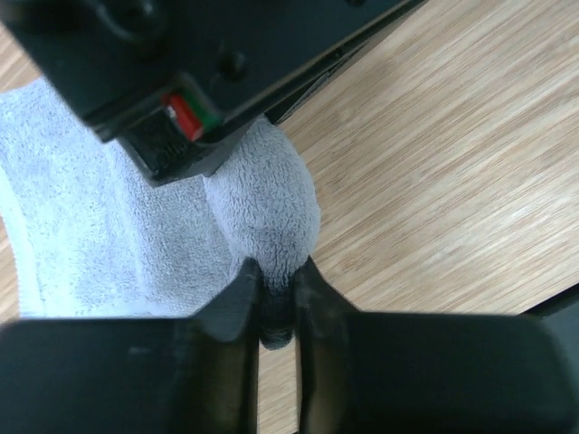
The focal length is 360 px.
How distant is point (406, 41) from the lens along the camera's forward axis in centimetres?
14.5

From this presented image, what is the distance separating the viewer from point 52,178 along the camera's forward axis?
0.17 meters

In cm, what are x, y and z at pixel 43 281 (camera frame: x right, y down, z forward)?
(-12.3, 3.1, 17.5)

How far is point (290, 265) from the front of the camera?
0.12 metres

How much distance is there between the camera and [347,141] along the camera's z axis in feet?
0.50

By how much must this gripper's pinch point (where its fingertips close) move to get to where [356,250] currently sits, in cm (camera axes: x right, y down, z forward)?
(3.2, -0.4, 0.5)

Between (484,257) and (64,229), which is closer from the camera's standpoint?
(484,257)

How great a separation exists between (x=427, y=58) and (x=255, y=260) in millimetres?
107

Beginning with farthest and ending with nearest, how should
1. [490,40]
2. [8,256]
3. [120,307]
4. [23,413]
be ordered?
[8,256]
[120,307]
[490,40]
[23,413]

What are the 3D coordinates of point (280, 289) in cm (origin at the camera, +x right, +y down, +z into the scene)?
(-0.3, 2.3, 11.7)

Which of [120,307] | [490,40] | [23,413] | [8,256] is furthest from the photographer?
[8,256]

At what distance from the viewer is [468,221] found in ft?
0.47

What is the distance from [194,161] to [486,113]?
12.5 cm

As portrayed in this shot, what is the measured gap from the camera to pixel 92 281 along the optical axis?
0.17 metres

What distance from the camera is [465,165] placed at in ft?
0.47

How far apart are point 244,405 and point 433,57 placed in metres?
0.14

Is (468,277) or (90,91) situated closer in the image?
(90,91)

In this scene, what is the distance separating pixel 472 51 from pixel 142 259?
160 mm

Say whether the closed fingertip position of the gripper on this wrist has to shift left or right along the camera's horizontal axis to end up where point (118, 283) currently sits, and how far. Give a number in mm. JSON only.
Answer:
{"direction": "left", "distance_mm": 75}

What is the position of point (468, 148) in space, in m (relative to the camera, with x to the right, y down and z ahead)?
(0.072, -0.028, 0.142)

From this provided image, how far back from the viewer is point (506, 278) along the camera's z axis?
5.60 inches

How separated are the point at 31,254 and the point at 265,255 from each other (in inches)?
5.30

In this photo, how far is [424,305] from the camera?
15.0 cm

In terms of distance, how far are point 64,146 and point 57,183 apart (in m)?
0.02

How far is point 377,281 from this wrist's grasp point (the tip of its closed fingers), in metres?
0.04

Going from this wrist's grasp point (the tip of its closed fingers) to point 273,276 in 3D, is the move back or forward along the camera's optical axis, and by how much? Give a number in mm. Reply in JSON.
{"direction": "back", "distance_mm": 32}
